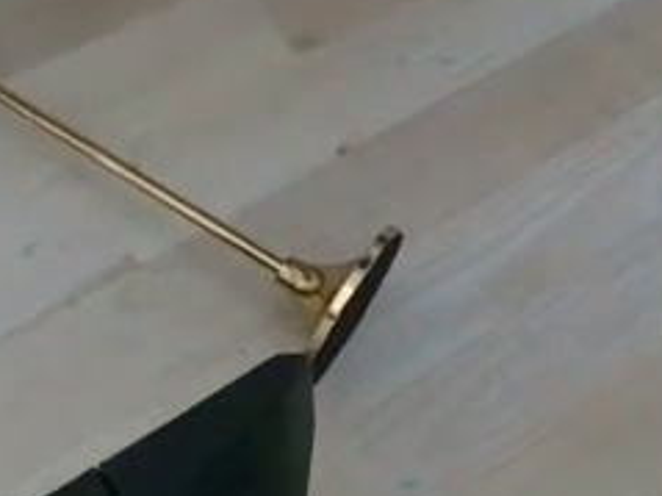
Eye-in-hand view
Q: how far away is the spot at x=112, y=214 from the camera in this shot
Measure in cm. Don't use digits.
A: thirty-six centimetres
Q: Nearer to camera: the spot at x=78, y=491, or the spot at x=450, y=264?
A: the spot at x=78, y=491
Q: Need depth of the spot at x=541, y=311 from the camera. Measure in cm. Don't use digits.
A: thirty-seven centimetres
